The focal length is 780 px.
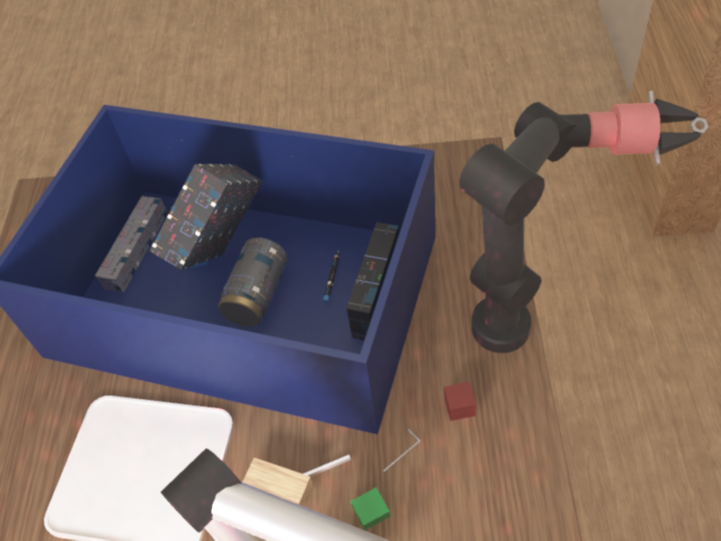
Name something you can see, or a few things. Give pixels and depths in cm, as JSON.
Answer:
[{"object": "box", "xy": [132, 244], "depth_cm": 142.6}, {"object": "cube", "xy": [460, 401], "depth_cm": 118.7}, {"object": "pen", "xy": [331, 278], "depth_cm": 138.0}, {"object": "block", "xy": [370, 508], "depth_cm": 111.8}]

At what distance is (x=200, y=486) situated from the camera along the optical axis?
79.3 cm

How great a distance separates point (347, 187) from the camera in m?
1.371

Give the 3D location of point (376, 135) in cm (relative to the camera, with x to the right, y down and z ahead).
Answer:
(5.5, -46.6, 271.4)

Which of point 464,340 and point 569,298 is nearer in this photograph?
point 464,340

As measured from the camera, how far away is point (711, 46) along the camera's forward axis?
71.19 inches

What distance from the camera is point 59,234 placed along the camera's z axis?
1.317 metres

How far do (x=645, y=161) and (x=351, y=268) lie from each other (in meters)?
1.323

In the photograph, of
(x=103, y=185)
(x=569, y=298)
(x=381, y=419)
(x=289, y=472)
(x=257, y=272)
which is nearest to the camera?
(x=289, y=472)

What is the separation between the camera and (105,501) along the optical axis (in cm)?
118.1

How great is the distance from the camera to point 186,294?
140.0 centimetres

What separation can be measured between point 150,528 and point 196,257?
0.418 metres

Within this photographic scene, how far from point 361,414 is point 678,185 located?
140.3 centimetres

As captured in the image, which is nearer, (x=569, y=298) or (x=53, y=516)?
(x=53, y=516)

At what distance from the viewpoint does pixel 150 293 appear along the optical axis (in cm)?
140.8

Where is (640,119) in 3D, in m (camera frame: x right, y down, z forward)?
(0.462, -0.249, 1.296)

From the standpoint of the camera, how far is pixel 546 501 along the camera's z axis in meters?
1.124

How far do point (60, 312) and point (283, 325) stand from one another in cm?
35.9
